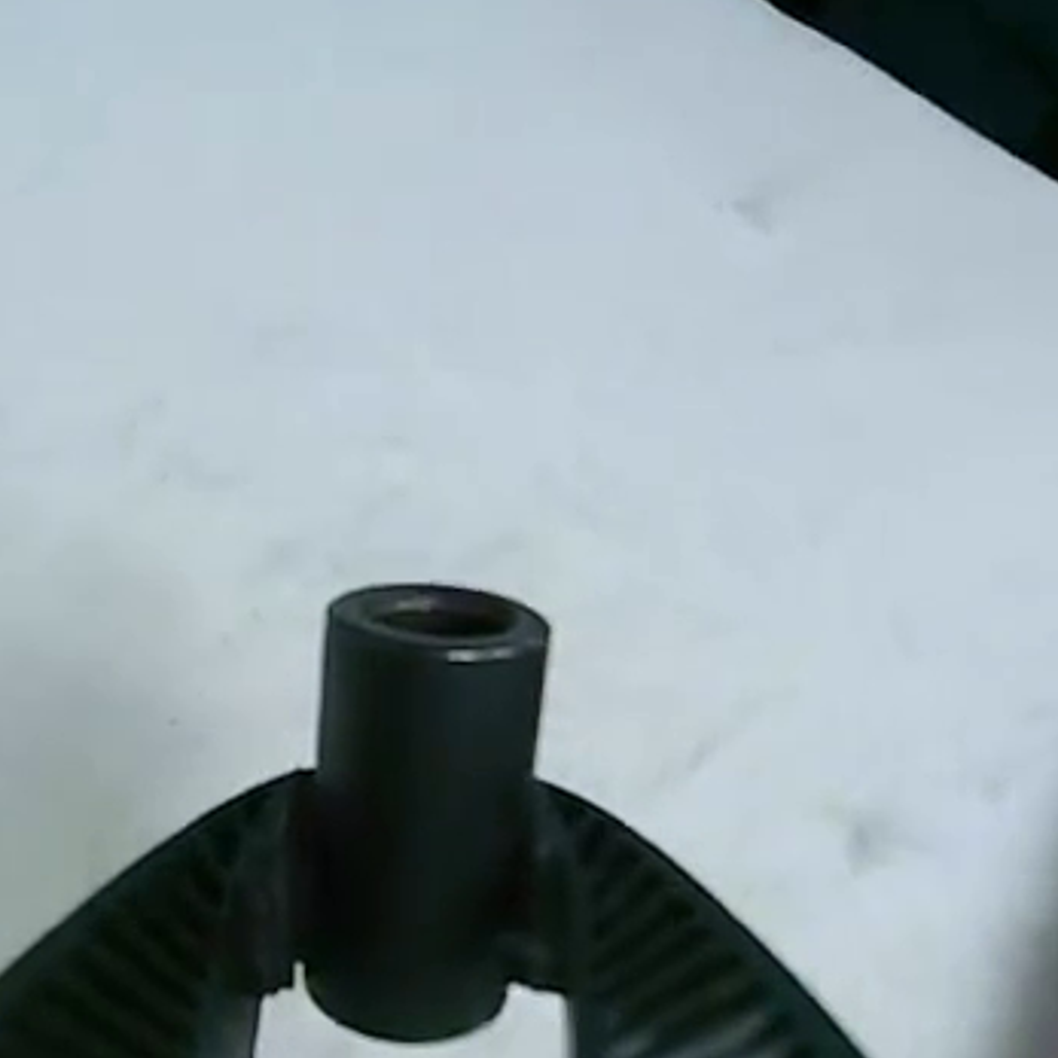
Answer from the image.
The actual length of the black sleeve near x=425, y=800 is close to 4.2 centimetres.
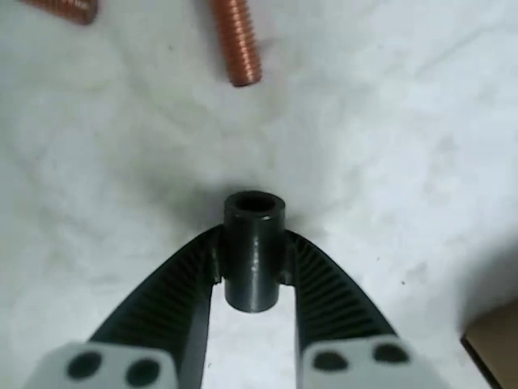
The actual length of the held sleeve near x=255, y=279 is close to 3.9 centimetres.
